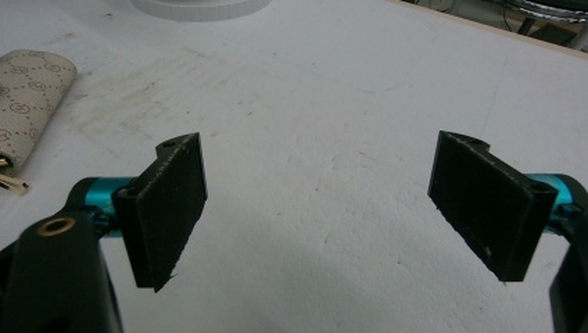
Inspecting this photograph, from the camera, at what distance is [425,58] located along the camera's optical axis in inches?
11.37

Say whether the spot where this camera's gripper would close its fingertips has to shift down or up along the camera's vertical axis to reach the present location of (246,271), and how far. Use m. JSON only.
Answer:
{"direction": "down", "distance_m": 0.043}

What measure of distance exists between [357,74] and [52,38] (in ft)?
0.924

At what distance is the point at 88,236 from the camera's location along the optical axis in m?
0.062

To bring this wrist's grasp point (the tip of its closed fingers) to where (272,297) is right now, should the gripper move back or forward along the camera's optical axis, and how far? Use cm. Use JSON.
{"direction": "forward", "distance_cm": 2.3}

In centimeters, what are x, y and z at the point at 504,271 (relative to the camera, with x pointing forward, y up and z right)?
(7.7, -2.7, 5.4)

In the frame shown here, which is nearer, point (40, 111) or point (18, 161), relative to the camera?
point (18, 161)

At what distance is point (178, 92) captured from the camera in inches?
9.12

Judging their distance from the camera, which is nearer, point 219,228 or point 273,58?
point 219,228

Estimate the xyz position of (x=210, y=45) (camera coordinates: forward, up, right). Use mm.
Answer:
(283, 114, -79)

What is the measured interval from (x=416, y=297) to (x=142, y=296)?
12.4 centimetres

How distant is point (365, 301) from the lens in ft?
0.449

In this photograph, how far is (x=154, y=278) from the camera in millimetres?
75

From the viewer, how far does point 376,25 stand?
0.333 meters

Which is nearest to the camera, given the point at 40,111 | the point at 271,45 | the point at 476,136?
the point at 40,111

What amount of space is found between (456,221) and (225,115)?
16.6 cm

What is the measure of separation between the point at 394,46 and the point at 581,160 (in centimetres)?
17.9

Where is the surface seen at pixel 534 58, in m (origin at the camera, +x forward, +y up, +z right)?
(0.303, 0.109, 0.244)

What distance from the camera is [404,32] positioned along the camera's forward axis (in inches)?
12.84

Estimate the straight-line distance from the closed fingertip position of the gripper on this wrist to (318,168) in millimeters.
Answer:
76

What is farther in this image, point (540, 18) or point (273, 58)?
point (540, 18)

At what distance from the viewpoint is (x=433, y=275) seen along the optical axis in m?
0.147

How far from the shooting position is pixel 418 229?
0.164 m

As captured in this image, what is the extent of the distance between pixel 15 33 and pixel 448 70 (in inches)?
15.80

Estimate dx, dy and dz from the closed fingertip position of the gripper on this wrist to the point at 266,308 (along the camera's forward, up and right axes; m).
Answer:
(0.020, -0.056, -0.021)

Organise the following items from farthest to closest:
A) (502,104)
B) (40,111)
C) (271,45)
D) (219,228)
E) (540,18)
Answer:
1. (540,18)
2. (271,45)
3. (502,104)
4. (40,111)
5. (219,228)

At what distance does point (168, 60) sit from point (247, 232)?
0.604 feet
